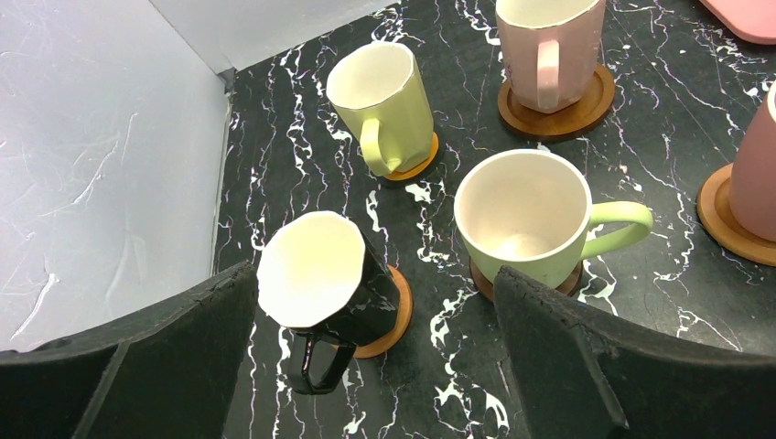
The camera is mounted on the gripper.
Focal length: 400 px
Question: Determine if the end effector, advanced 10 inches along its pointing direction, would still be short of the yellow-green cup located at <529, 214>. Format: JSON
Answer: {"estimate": false}

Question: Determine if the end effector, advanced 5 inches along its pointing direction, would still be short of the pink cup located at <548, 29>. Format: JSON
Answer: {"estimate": true}

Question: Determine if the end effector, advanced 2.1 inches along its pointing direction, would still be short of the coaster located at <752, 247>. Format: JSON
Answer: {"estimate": true}

